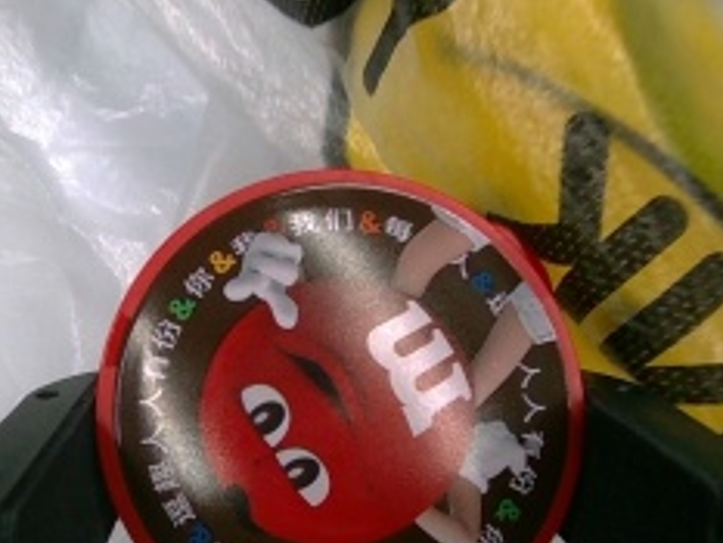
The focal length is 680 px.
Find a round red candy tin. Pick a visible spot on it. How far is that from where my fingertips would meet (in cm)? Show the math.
Where the fingertips would meet: at (328, 405), depth ≈ 11.2 cm
Round red candy tin: at (342, 386), depth ≈ 8.1 cm
Forward = object depth - fingertip depth = 8.1 - 11.2 = -3.1 cm
Right of the fingertips ≈ -0.1 cm
Down from the fingertips ≈ -0.4 cm
Total distance = √(forward² + right² + down²) = √((-3.1)² + (-0.1)² + (-0.4)²) = 3.1 cm
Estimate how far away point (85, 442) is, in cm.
8.4
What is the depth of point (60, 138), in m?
0.169
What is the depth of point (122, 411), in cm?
8.4
